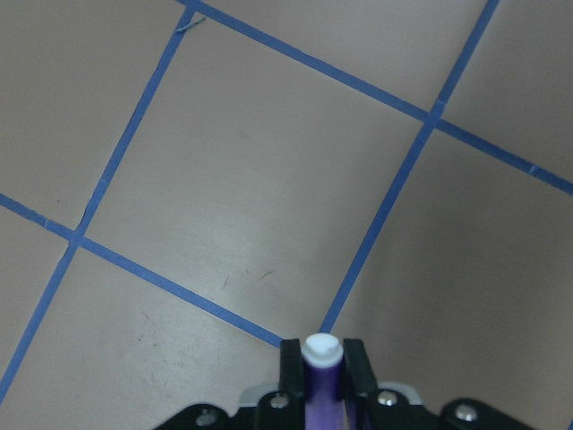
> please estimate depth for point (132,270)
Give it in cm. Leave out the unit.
38.2
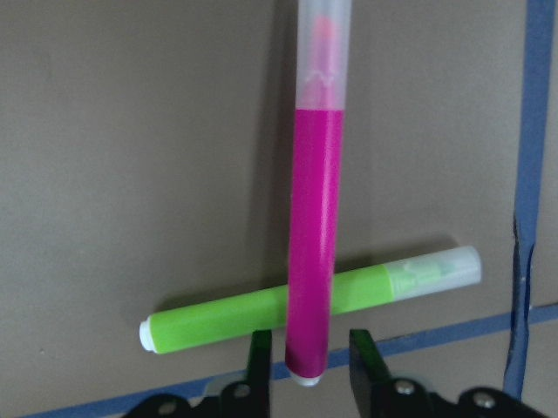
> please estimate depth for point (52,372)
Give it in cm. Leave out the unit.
17.3
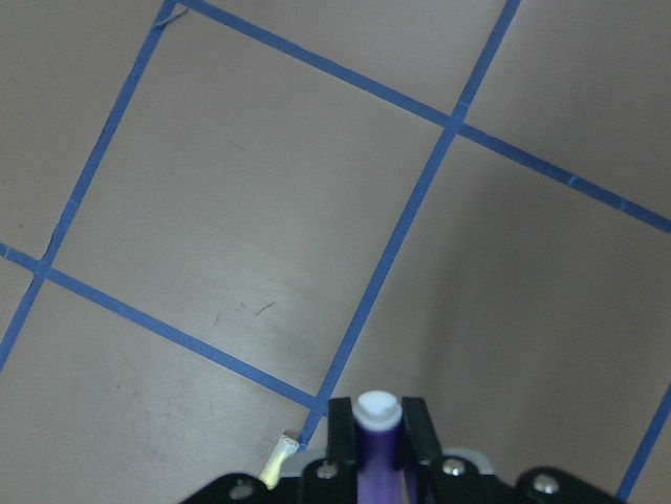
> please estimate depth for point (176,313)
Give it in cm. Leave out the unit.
38.0
